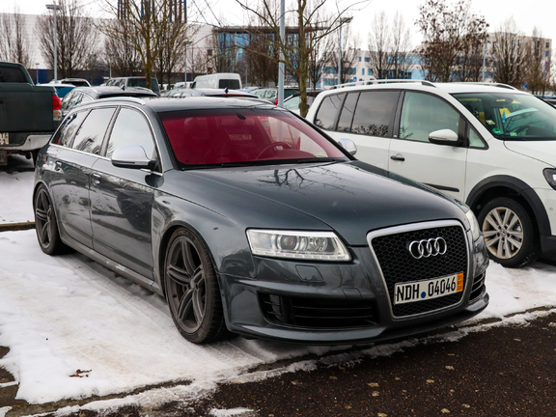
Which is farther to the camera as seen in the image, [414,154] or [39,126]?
[39,126]

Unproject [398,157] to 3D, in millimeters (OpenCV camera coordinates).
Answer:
(1358, -573, 7300)

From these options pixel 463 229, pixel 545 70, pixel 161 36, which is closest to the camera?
pixel 463 229

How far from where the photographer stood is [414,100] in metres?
7.41

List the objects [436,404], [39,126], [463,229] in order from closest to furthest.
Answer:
[436,404] < [463,229] < [39,126]

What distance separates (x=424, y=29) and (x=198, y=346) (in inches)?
1291

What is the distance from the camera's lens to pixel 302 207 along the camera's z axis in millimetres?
3772

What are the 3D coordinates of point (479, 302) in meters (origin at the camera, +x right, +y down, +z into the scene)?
(1.31, 0.61, 4.21)

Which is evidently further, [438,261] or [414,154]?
[414,154]

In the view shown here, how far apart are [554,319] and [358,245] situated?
211 centimetres

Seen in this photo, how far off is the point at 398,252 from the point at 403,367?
2.38 feet

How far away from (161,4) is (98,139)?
19.1m

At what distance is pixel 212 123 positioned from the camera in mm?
4896

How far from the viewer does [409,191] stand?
4188 millimetres

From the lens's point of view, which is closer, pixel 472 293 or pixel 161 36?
pixel 472 293

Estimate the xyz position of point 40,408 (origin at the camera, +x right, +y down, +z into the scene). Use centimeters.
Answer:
(-121, 102, 325)

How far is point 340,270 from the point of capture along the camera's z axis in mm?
3546

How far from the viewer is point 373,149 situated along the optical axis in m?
7.65

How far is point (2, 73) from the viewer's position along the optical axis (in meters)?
12.4

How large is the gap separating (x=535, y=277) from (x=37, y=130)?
8.14m

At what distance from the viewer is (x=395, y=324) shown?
12.1 ft

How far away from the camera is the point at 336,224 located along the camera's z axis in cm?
364

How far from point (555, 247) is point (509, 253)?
1.54ft
